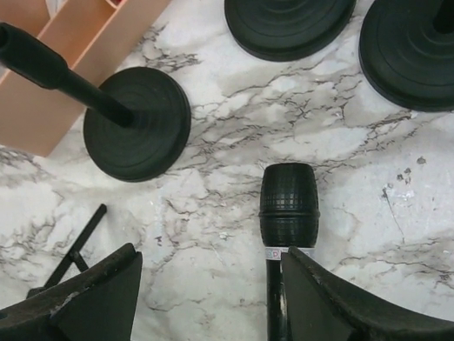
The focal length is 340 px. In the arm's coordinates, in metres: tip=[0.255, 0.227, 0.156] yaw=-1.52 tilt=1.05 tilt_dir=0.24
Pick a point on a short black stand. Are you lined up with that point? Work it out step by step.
Short black stand: at (271, 30)
Where the gripper would land if lowered vertically: (262, 258)
Offset right in the picture ≈ 0.013 m
Offset up in the picture ≈ 0.189 m
Picture right, in the arm's axes = (cos(yaw), sin(yaw)) = (cos(-1.52), sin(-1.52)) = (0.051, -0.999)
Picture up, in the arm's axes = (-sin(yaw), cos(yaw)) = (0.999, 0.051)
Move = offset right × picture right + offset up × picture up = 0.013 × (0.051, -0.999) + 0.189 × (0.999, 0.051) = (0.189, -0.003) m
Goal = tip + move = (0.255, 0.227) + (0.189, -0.003) = (0.444, 0.224) m
Length of the move = √(0.189² + (-0.003)²) = 0.189 m
Lined up (within 0.02 m)? 0.189 ≥ 0.02, so no
